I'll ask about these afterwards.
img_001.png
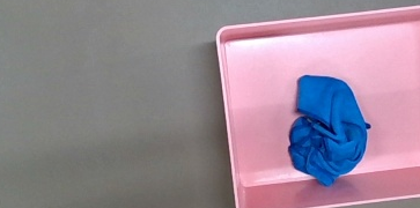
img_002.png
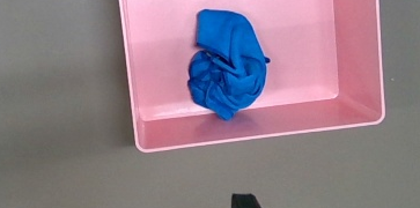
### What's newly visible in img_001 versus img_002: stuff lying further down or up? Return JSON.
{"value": "up"}

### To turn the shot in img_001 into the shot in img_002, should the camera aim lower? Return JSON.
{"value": "yes"}

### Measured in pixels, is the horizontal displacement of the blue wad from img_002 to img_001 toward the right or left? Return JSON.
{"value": "right"}

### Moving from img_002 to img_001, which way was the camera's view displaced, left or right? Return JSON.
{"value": "left"}

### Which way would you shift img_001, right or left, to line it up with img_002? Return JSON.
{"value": "left"}

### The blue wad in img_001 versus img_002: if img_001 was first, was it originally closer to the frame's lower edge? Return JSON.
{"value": "yes"}

